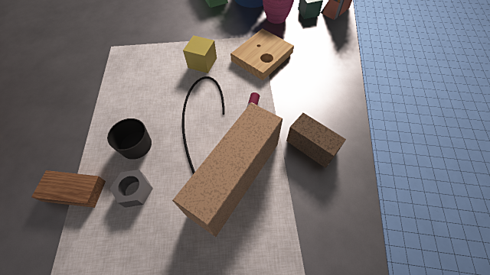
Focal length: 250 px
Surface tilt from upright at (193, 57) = 0 deg
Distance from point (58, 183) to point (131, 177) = 8.6 centimetres
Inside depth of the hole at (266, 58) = 1.2 centimetres
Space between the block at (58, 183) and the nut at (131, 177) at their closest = 2.1 centimetres
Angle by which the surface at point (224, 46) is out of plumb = 90 deg
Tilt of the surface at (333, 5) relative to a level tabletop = 89 deg
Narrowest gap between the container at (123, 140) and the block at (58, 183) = 3.6 centimetres
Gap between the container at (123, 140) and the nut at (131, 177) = 2.4 centimetres
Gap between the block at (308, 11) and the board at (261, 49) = 9.2 centimetres
